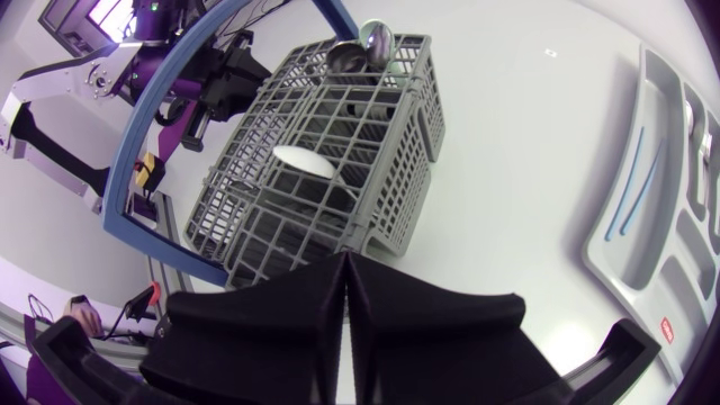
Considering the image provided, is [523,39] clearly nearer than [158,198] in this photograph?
Yes

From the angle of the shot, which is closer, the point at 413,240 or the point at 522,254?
the point at 522,254

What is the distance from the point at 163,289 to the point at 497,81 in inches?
21.57

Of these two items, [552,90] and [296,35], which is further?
[296,35]

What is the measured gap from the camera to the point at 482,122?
24.7 centimetres

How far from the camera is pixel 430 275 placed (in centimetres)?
20.7

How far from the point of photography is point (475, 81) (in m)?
0.271

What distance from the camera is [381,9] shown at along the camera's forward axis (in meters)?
0.436

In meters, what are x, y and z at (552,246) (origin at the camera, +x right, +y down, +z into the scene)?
(0.178, 0.050, 0.168)

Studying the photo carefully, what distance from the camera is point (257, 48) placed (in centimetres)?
59.8

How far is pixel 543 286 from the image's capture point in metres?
0.158

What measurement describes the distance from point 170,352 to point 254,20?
1.047 meters

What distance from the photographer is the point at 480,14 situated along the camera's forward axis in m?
0.323

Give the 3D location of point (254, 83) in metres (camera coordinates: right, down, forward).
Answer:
(-0.098, -0.110, 0.236)

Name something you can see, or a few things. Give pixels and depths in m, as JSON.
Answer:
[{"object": "metal spoon", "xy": [375, 42], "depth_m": 0.174}]

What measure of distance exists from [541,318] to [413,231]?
0.481 ft

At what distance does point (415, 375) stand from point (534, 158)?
25.2 cm

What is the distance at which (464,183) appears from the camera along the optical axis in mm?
229
